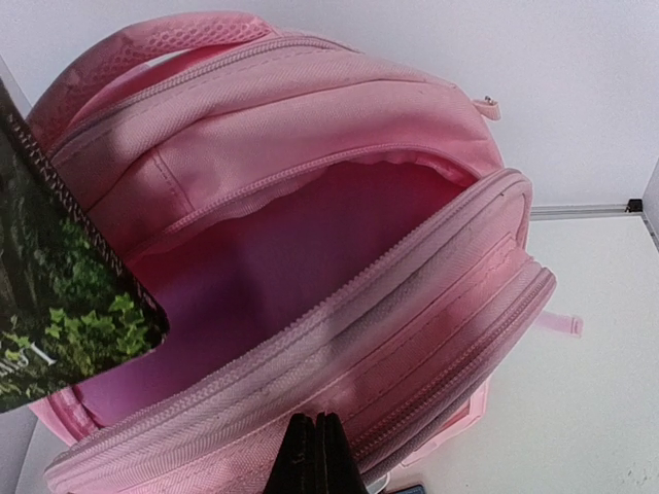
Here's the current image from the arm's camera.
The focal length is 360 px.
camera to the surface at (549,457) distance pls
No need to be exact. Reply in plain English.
Roughly 297 mm.
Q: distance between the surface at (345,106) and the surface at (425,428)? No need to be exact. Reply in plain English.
Somewhere around 107 mm.
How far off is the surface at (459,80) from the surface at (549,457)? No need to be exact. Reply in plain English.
485 mm or so.
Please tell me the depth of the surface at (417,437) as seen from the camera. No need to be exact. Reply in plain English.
It's 93 mm away.
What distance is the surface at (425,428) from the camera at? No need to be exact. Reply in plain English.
95 mm from the camera.
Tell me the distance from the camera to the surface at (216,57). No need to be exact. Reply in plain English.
Roughly 109 mm from the viewpoint.
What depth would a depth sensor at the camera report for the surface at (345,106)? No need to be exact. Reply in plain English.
Depth: 114 mm.
